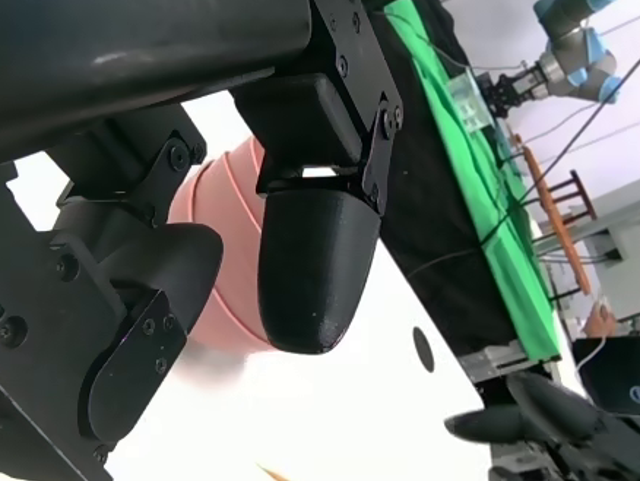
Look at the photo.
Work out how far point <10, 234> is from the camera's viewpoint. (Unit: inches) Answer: Approx. 3 inches
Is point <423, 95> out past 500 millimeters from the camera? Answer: Yes
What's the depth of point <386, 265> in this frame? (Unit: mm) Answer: Approx. 733 millimeters
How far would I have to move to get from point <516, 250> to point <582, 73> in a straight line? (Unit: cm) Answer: Approx. 55 centimeters
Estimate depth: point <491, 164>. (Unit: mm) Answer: Approx. 1325 millimeters
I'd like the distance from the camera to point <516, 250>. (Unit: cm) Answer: Approx. 123 centimeters
